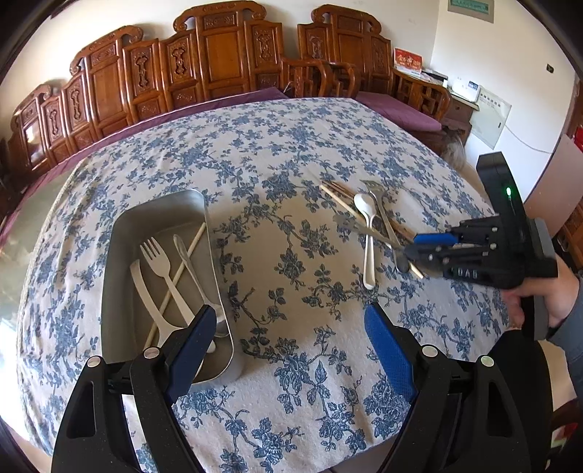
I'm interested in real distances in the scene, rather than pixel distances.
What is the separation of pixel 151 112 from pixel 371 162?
1.24m

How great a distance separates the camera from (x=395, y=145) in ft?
1.46

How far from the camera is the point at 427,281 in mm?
234

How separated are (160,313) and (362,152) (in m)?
0.43

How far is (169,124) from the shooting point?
0.52m

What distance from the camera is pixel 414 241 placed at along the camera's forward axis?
251 millimetres

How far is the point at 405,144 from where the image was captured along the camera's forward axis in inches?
18.01

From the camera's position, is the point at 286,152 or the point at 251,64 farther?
the point at 251,64

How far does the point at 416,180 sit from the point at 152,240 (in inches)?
17.45

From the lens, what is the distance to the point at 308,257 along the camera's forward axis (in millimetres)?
252

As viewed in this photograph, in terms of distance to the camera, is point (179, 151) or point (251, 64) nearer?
point (179, 151)

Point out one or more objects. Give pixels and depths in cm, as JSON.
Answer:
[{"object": "blue-flowered cloth", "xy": [292, 153], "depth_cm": 39.0}, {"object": "cream fork", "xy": [157, 255], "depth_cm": 22.9}, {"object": "grey metal tray", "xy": [120, 226], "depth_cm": 21.3}]

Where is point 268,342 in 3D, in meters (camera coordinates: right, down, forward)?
(-0.021, 0.088, 0.194)

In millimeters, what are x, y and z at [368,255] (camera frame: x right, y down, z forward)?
(92, 10, 255)

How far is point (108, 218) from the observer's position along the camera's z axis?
288mm

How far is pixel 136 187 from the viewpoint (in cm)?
32.9

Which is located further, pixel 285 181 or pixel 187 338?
pixel 285 181

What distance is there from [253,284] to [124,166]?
444 mm
